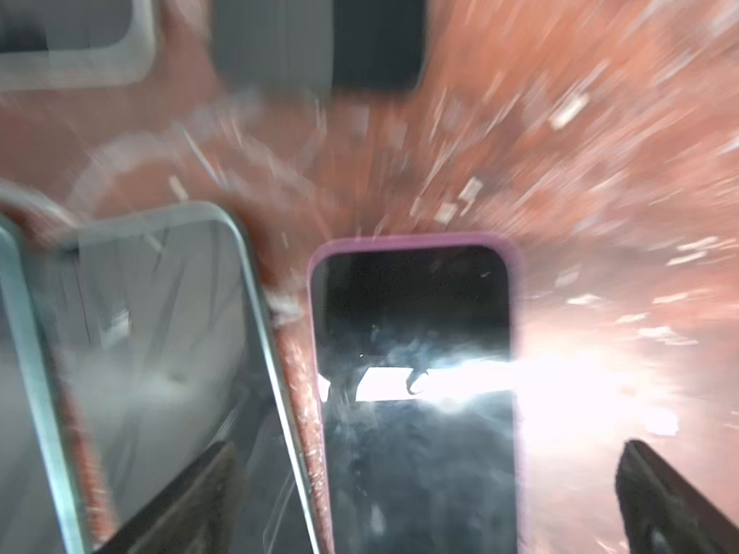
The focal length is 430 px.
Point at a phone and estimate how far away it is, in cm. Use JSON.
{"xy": [412, 301], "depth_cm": 15.7}
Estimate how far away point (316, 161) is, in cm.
15.2
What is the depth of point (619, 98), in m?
0.150
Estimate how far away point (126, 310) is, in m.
0.155
